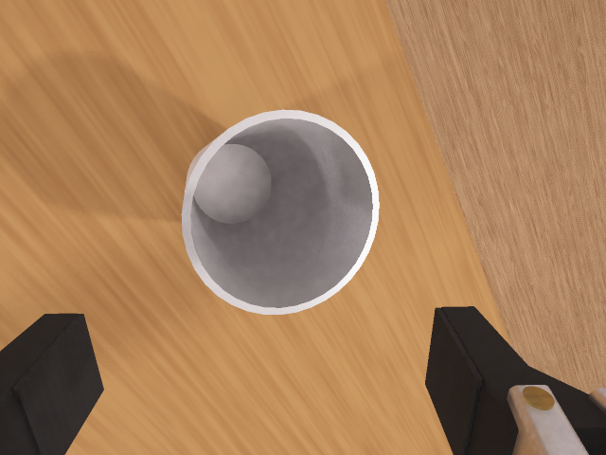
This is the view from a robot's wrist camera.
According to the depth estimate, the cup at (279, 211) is 23.7 centimetres from the camera.
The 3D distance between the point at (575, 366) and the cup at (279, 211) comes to 192.0 centimetres.
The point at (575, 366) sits 164.6 centimetres from the camera.
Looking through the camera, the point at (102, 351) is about 24.2 centimetres away.
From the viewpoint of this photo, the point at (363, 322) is 31.2 centimetres away.
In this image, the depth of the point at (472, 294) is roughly 35.1 centimetres.
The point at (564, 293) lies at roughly 151.0 centimetres from the camera.
